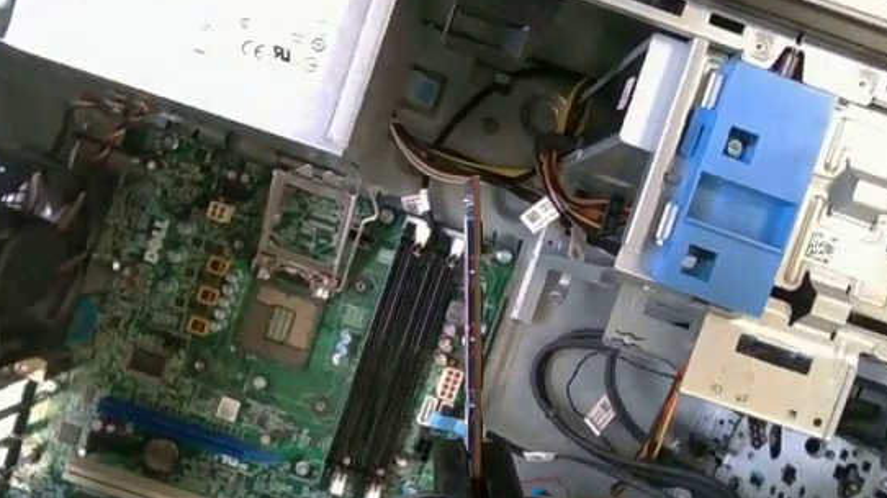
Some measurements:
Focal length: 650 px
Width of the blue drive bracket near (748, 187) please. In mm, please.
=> 45 mm
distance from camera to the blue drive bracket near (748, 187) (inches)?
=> 8.8 in
